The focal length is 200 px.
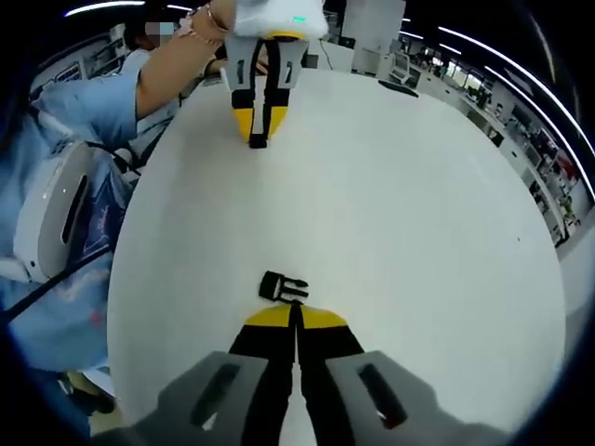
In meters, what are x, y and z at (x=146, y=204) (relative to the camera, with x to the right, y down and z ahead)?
(-0.159, -0.017, 0.164)

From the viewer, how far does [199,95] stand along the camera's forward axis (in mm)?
333

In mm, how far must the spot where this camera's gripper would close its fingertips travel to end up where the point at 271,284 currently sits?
31

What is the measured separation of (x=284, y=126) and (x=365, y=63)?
3.900 meters

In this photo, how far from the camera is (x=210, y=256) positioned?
0.468 ft

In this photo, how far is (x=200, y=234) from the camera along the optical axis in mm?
152

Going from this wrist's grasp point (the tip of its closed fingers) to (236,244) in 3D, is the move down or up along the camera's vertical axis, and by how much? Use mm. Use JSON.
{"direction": "up", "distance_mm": 36}

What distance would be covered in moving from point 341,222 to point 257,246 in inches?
2.96

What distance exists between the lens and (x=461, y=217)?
0.188 meters

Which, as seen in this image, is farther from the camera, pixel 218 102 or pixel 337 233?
pixel 218 102

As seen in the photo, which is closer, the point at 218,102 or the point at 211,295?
the point at 211,295

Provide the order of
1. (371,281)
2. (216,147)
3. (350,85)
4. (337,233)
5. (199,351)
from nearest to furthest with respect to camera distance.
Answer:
1. (199,351)
2. (371,281)
3. (337,233)
4. (216,147)
5. (350,85)

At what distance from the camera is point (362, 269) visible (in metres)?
0.146

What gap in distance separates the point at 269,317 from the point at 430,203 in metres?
0.215

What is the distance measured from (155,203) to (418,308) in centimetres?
26.6

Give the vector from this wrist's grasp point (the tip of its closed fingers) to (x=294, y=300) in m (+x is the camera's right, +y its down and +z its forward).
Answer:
(-0.013, 0.000, 0.001)

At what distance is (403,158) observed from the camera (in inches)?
9.33

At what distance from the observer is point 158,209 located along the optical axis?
6.39 inches

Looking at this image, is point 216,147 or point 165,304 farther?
point 216,147

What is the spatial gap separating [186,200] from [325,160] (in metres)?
0.156

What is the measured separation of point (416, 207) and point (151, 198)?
0.953 ft

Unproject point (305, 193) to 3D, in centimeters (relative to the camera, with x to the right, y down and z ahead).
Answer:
(0.8, -2.6, 18.4)

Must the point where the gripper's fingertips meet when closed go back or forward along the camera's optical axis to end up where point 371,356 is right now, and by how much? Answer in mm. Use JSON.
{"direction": "back", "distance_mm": 74}

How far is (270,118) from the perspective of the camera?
20.3 centimetres

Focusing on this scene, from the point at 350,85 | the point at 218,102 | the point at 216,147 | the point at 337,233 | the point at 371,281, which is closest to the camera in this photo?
the point at 371,281

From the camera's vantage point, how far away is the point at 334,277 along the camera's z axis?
5.58 inches

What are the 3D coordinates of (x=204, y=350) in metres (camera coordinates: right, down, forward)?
(-0.064, 0.090, 0.103)
